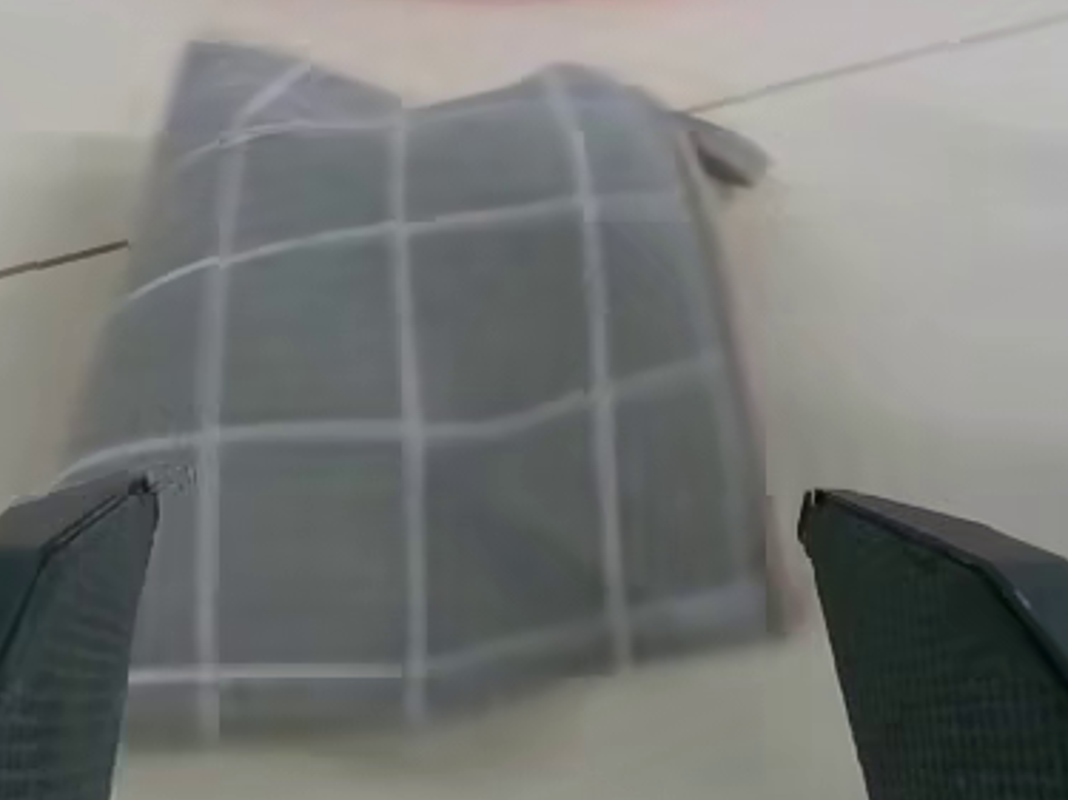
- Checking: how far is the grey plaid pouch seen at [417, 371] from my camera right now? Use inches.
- approximately 7.8 in
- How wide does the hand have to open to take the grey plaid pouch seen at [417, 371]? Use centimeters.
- approximately 11.4 cm
